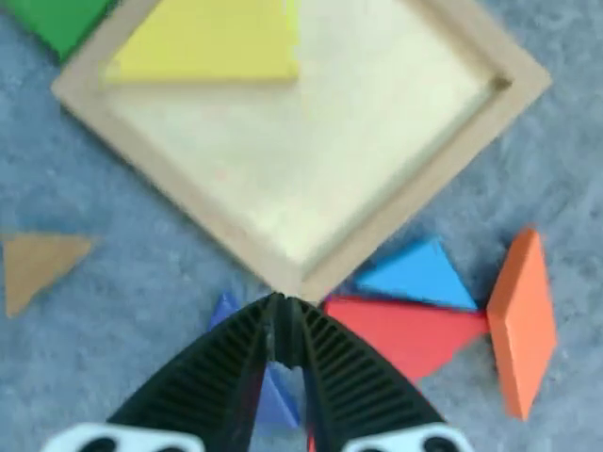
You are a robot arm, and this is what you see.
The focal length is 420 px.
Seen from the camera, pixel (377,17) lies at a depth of 14.2 centimetres.
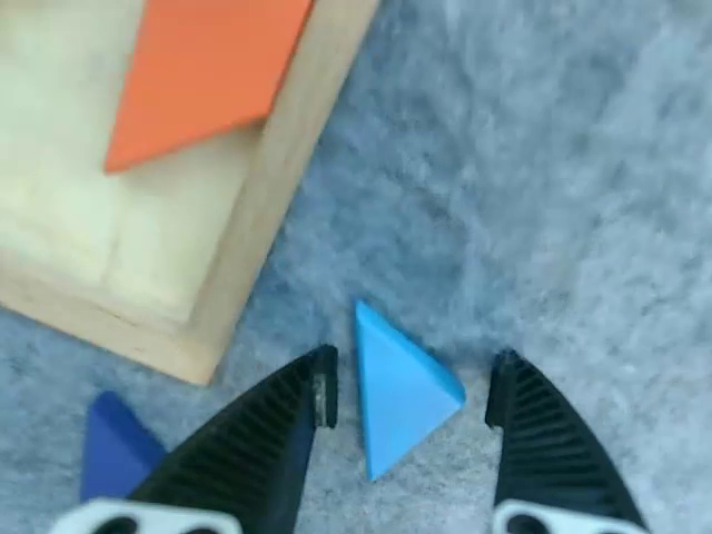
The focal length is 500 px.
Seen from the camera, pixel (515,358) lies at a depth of 11.3 centimetres.
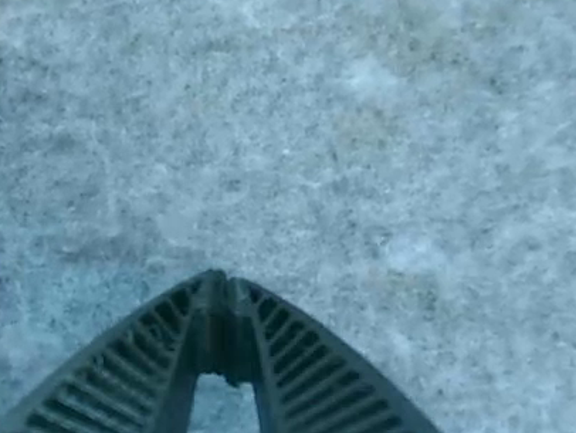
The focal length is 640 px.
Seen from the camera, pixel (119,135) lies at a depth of 16.2 centimetres.
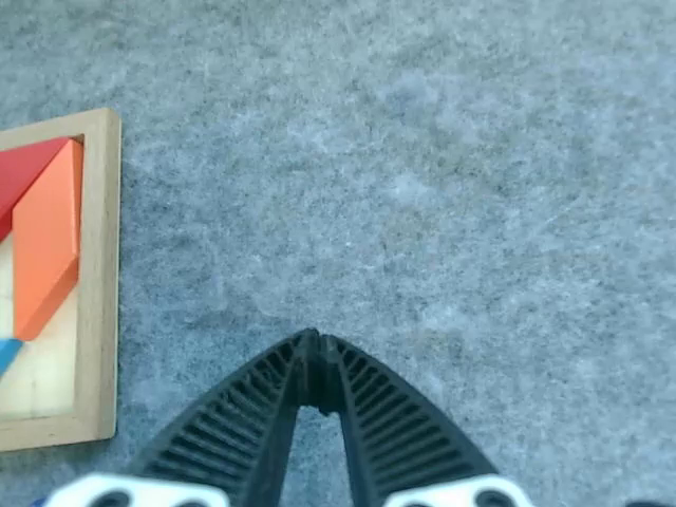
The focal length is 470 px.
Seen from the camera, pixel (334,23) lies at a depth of 18.2 centimetres.
